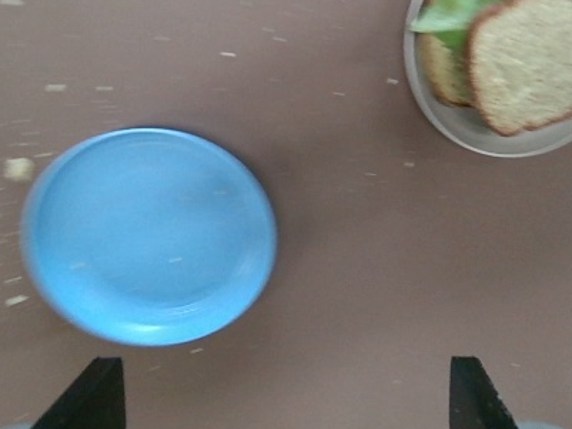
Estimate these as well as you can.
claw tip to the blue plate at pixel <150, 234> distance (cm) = 33.7
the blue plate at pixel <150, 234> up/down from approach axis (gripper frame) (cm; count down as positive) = 2.8
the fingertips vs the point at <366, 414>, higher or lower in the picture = higher
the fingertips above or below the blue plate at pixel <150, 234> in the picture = below
